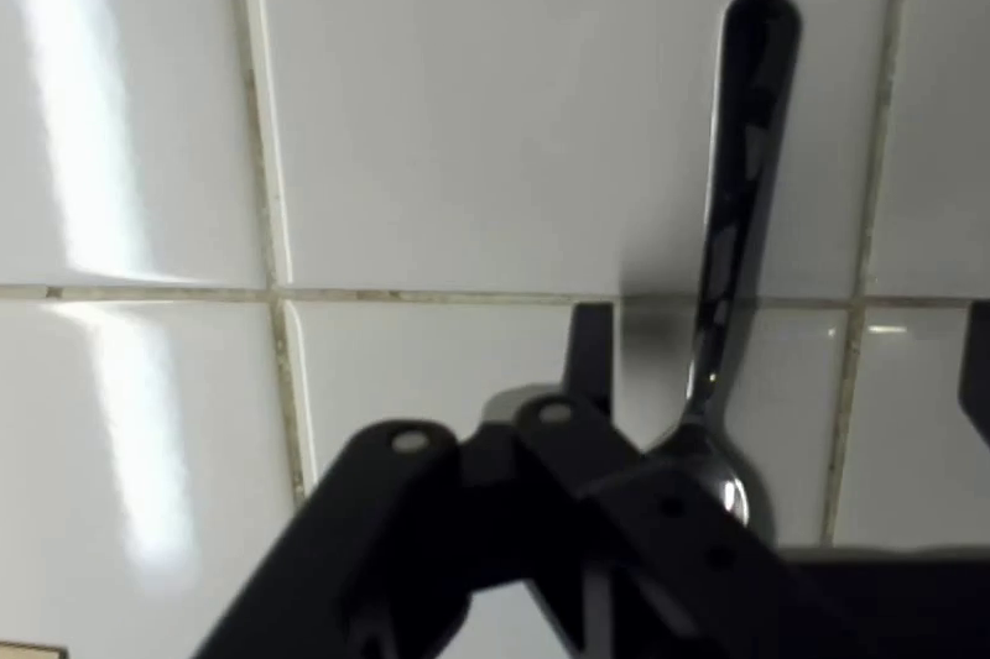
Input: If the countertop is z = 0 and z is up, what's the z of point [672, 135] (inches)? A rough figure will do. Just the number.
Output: 0
